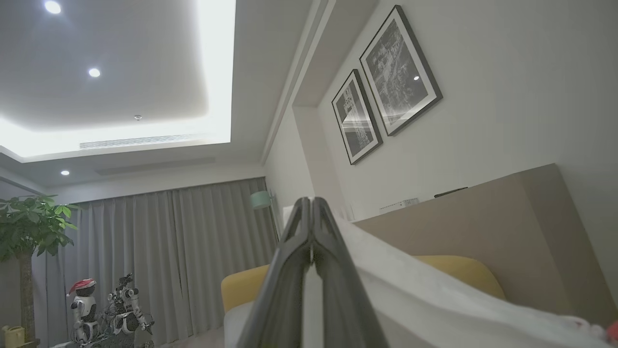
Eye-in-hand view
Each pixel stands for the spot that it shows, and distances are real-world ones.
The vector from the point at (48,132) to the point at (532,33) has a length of 4.0 meters.
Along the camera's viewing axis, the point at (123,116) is 2.5 meters out.
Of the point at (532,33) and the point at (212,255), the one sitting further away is the point at (212,255).
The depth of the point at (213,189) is 3.9 meters.
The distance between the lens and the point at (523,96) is 0.9 meters.
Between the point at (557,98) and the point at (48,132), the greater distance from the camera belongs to the point at (48,132).
